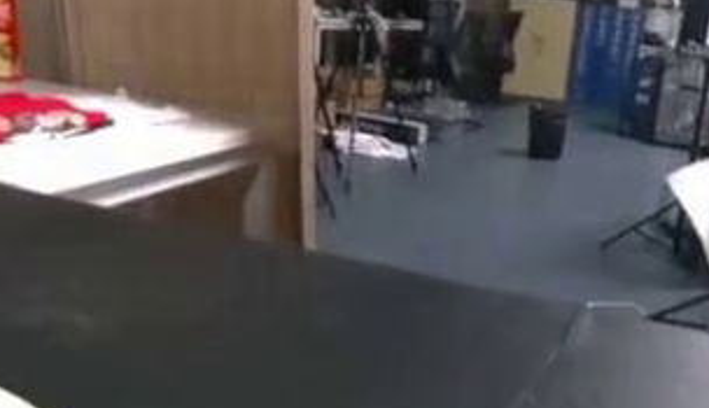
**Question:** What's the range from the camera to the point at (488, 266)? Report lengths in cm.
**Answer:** 311 cm.

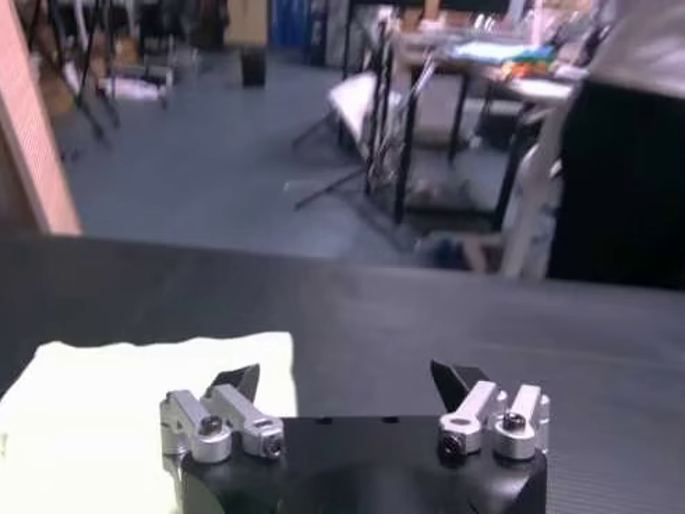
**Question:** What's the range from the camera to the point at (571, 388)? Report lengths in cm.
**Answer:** 31 cm.

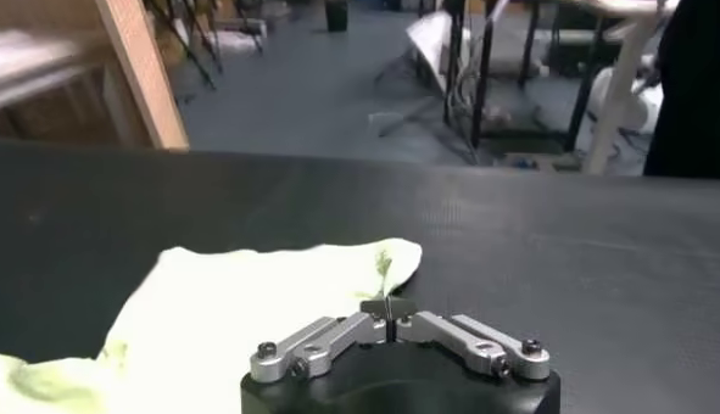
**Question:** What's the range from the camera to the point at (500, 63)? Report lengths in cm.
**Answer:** 316 cm.

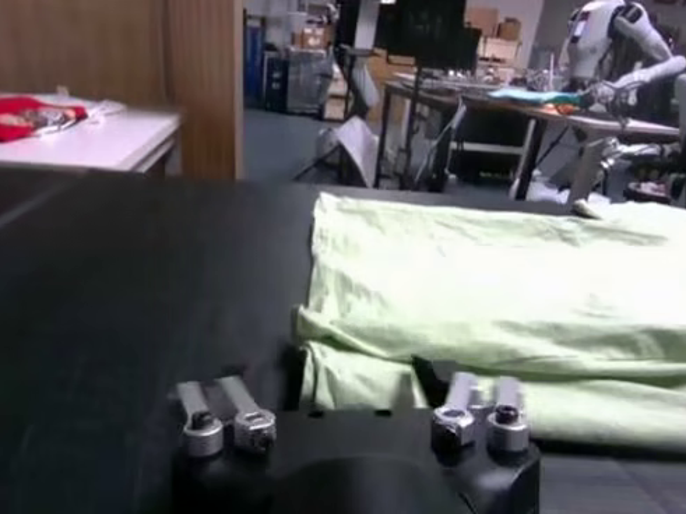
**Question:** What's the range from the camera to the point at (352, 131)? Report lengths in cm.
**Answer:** 329 cm.

